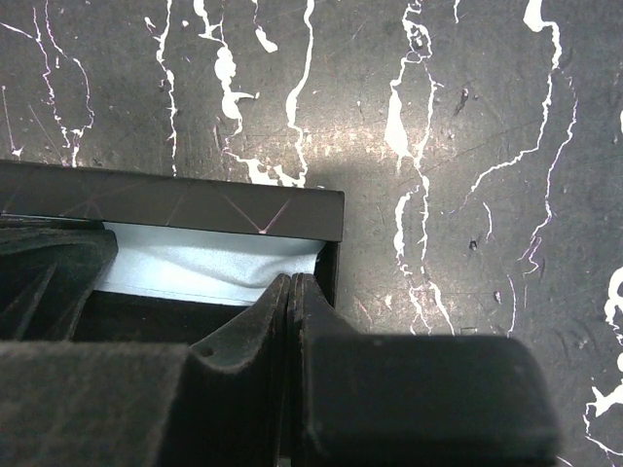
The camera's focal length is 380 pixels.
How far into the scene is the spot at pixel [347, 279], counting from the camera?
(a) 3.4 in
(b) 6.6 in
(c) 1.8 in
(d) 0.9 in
(b)
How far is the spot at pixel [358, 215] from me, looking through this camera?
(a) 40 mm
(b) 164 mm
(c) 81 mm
(b)
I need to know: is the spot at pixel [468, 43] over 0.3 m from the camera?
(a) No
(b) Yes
(a)
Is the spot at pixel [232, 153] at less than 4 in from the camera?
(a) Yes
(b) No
(b)
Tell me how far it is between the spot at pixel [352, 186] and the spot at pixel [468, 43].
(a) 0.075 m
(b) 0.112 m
(a)
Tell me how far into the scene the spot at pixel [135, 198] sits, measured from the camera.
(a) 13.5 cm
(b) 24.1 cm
(a)
